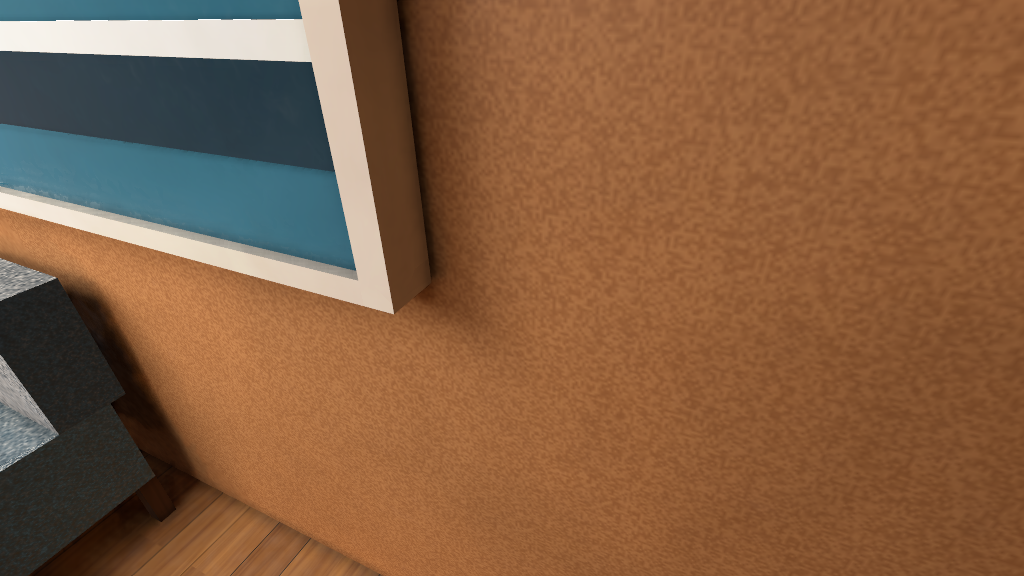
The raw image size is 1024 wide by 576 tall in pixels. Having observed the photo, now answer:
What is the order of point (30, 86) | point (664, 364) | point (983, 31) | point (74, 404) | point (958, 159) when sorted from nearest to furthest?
point (983, 31)
point (958, 159)
point (664, 364)
point (30, 86)
point (74, 404)

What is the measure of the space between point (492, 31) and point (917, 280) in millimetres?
481

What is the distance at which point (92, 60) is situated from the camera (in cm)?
66.4

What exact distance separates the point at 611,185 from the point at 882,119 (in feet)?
0.784

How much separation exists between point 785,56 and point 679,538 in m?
0.690

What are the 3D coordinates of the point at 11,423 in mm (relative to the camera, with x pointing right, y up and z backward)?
(-1294, -350, -1233)

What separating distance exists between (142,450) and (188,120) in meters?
1.666

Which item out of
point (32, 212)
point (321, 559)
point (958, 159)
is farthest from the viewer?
point (321, 559)

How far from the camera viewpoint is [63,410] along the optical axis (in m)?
1.194

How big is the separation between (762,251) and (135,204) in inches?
37.62

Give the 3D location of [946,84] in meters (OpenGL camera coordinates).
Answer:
(0.340, 0.159, -0.373)

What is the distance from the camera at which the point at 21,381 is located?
1.107 metres

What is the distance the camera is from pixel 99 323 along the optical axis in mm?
1341

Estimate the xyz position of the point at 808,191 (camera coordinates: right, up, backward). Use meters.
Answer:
(0.279, 0.091, -0.449)

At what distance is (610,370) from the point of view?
652mm

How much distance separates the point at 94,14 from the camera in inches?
24.62

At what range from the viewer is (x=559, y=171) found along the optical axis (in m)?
0.544

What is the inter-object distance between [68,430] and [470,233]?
1.291m

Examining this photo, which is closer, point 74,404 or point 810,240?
point 810,240

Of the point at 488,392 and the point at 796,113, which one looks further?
the point at 488,392

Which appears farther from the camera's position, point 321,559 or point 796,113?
point 321,559

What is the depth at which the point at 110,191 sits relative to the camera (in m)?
0.821

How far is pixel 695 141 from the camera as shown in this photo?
1.538 feet
